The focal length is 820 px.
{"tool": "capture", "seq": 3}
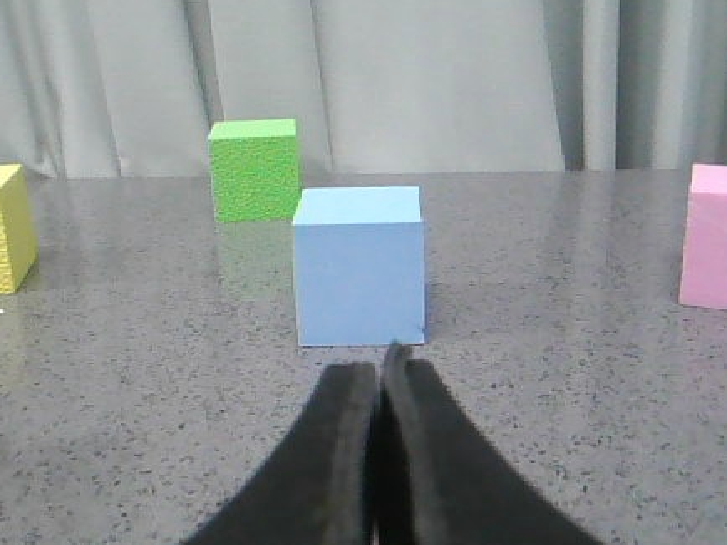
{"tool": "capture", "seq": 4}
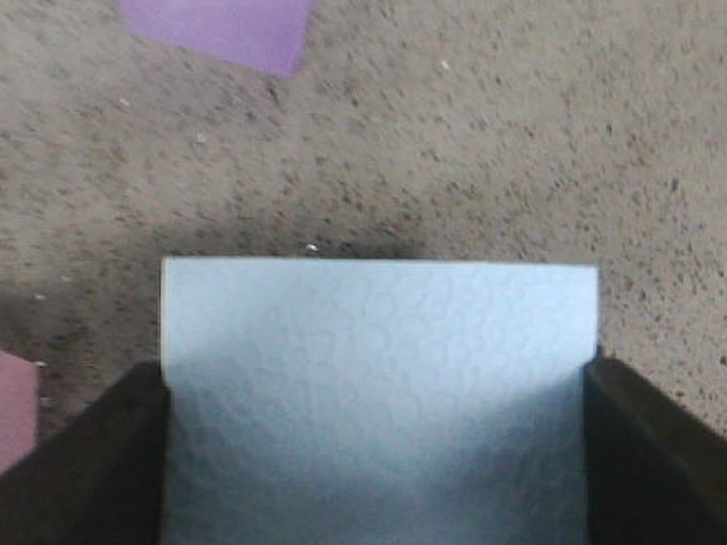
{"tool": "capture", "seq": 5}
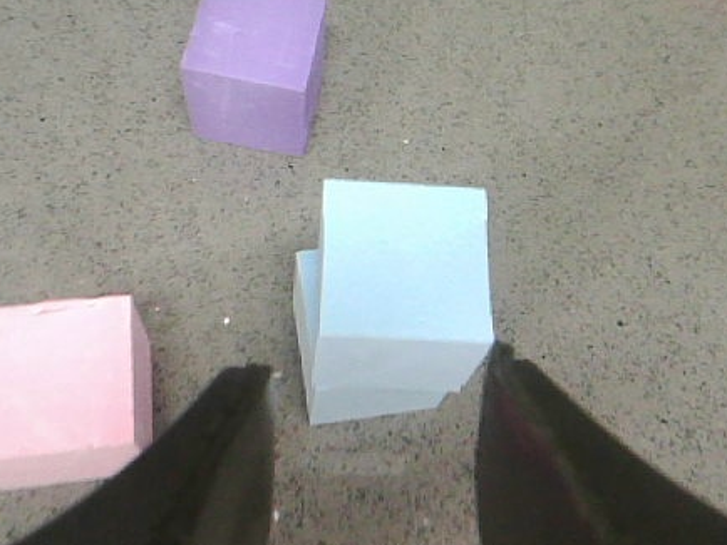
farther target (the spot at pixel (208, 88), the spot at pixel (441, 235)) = spot at pixel (208, 88)
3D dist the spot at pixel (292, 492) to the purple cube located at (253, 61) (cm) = 19.7
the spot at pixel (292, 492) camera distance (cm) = 36.3
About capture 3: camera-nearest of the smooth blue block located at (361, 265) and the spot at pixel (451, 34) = smooth blue block located at (361, 265)
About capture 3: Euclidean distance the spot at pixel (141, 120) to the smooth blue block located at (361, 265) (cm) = 39.5
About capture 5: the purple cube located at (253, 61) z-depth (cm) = 38.2
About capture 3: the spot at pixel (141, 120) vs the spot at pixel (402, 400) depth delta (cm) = 59.1
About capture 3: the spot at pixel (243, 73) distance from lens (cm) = 66.5
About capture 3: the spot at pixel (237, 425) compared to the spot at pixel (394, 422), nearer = spot at pixel (394, 422)
